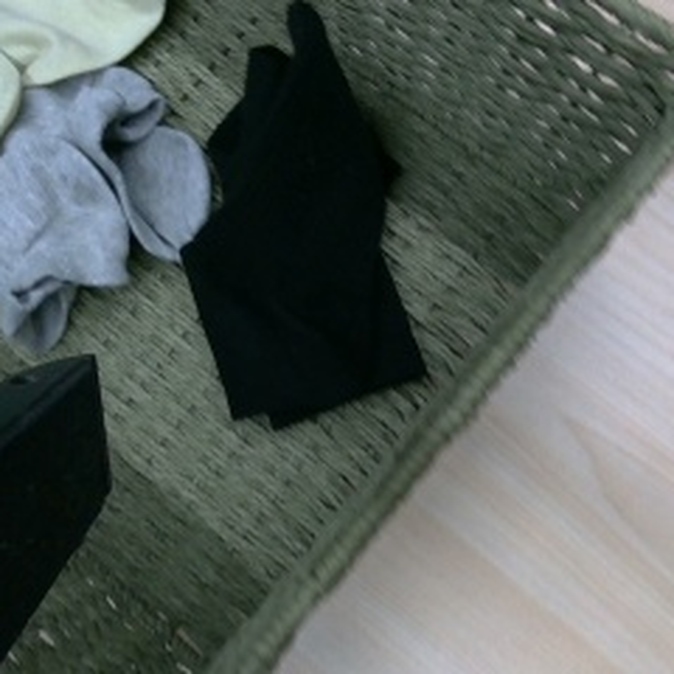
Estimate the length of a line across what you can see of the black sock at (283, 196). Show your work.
Actual size ≈ 14.7 cm
Endpoints: (245, 79), (350, 400)
Size in pixels = √((350 − 245)² + (400 − 79)²) = 338 px
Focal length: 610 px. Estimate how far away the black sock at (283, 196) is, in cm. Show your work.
Depth = focal length × actual size / size in pixels = 610 × 14.7 / 338 = 26.5 cm
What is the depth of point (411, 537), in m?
0.266
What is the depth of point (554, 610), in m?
0.258
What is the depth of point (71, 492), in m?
0.081
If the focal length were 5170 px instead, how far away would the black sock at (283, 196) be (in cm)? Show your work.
Depth = focal length × actual size / size in pixels = 5170 × 14.7 / 338 = 224.8 cm
